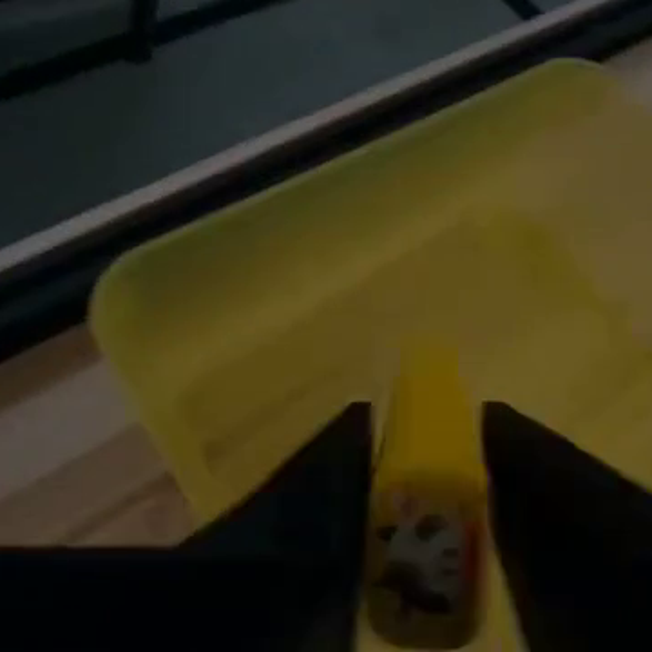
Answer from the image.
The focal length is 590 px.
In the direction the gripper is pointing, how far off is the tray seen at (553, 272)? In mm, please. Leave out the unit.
131
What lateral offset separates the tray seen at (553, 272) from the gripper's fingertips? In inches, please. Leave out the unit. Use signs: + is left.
-2.4
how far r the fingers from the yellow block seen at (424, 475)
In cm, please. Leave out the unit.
2.9
